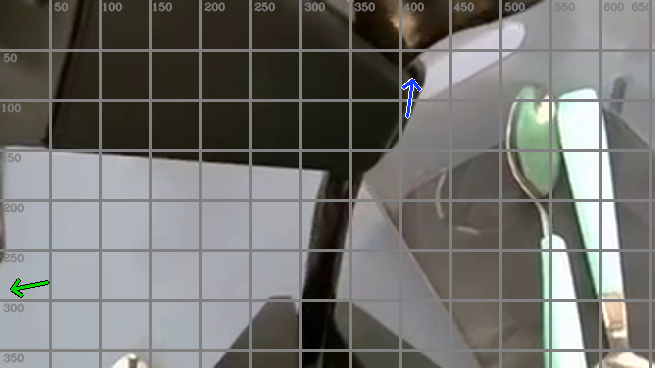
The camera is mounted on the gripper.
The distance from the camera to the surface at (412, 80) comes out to 0.074 m.
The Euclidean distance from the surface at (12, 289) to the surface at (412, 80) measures 0.383 m.
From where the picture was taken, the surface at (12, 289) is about 0.387 m away.
